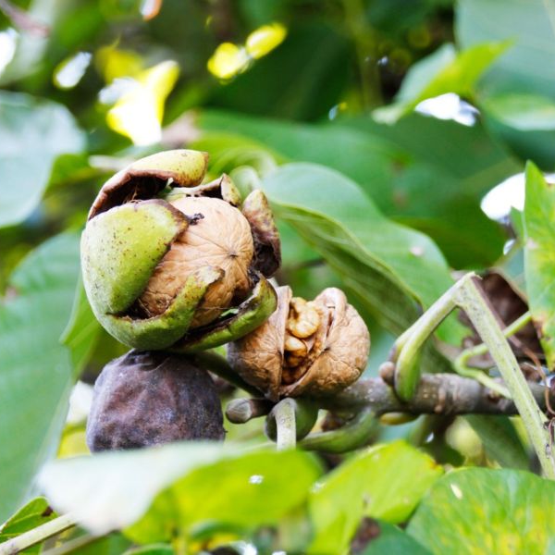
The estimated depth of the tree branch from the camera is 0.369 metres.
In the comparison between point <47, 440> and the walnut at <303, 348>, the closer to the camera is the walnut at <303, 348>.
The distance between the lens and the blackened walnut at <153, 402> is 0.325 metres.
